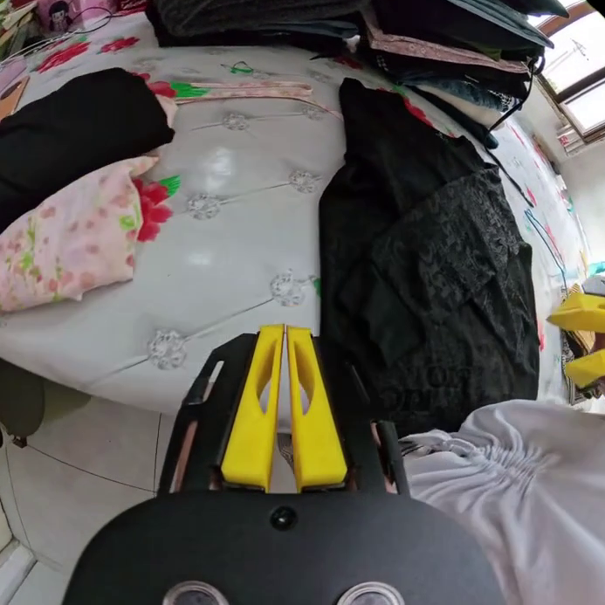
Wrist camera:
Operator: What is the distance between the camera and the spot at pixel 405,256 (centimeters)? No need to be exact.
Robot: 26 cm
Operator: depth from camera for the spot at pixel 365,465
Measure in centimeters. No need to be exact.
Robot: 6 cm
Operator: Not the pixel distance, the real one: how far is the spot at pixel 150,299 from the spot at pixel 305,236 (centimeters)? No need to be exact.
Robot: 15 cm
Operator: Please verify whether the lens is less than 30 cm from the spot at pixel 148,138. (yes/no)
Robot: Yes
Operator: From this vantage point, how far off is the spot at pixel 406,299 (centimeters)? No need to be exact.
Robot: 24 cm
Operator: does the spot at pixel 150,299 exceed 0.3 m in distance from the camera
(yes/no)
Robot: No
